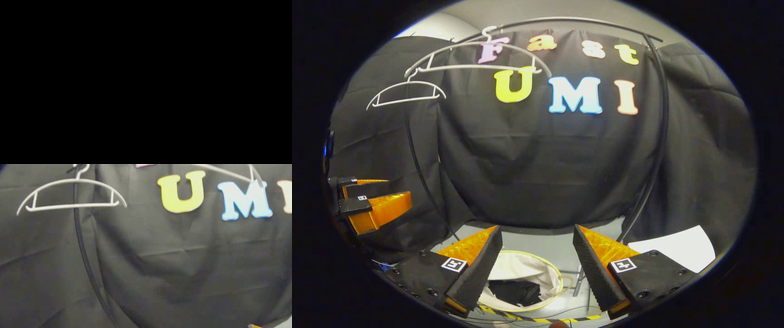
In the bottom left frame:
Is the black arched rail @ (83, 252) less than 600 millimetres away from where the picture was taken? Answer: yes
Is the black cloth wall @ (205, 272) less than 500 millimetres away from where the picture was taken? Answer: no
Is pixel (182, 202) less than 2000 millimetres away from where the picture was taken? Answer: yes
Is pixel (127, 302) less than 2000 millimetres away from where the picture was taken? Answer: yes
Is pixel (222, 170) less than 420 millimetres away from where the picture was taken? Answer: no
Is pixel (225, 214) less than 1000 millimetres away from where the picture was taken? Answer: yes
